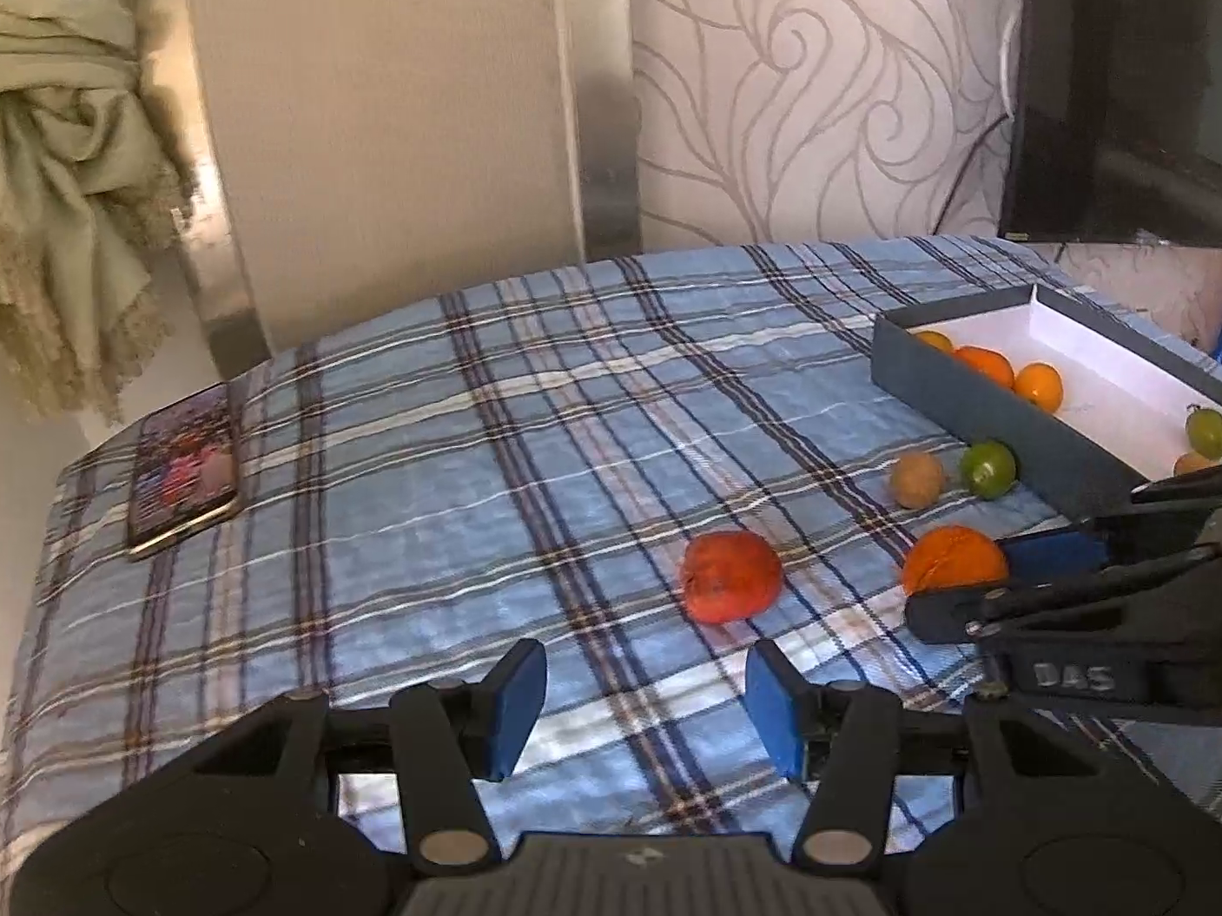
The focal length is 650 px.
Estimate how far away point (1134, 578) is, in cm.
12.0
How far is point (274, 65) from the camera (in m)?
0.343
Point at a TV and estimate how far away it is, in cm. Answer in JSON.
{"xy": [1136, 107], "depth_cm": 57.4}
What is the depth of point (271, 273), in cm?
44.3
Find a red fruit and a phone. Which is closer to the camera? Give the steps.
Red fruit: at (729, 577), depth ≈ 21.5 cm
Phone: at (185, 471), depth ≈ 30.9 cm
Comparison: 21.5 < 30.9
Closer: red fruit
